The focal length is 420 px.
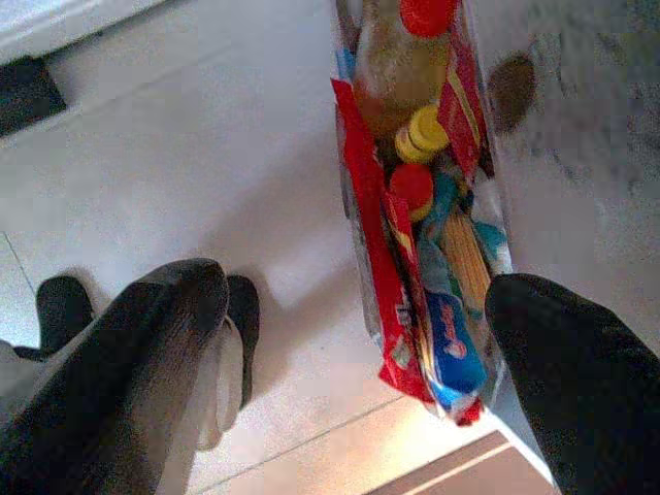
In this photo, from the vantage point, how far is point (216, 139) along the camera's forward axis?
60.0 cm

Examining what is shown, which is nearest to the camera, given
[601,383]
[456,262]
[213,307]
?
[601,383]

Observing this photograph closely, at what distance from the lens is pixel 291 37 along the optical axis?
597mm

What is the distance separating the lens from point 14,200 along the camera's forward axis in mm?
590

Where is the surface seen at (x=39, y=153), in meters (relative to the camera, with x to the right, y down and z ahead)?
(-0.408, -0.126, 0.585)

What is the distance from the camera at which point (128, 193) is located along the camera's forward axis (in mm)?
602

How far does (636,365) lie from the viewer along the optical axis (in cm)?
6.2

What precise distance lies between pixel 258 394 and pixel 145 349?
0.61 m

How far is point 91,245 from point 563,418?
65.5 centimetres

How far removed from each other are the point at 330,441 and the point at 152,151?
50.8cm

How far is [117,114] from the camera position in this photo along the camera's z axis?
58.8 centimetres

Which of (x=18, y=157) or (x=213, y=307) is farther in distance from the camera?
(x=18, y=157)

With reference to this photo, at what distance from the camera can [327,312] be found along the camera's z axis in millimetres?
623

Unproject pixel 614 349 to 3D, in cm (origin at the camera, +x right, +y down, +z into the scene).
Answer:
(4.5, 1.7, 6.5)

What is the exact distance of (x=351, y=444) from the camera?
642 mm

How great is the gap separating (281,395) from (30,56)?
1.857 ft

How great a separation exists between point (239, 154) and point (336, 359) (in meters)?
0.34

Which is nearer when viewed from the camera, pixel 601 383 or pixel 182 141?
pixel 601 383

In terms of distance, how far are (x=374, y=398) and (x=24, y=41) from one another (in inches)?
25.95

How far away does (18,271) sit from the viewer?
602 mm

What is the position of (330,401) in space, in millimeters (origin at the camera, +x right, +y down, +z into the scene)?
(0, 242, 635)

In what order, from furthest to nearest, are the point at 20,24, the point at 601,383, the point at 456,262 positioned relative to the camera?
the point at 20,24 → the point at 456,262 → the point at 601,383

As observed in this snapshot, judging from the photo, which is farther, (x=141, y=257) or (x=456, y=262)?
(x=141, y=257)
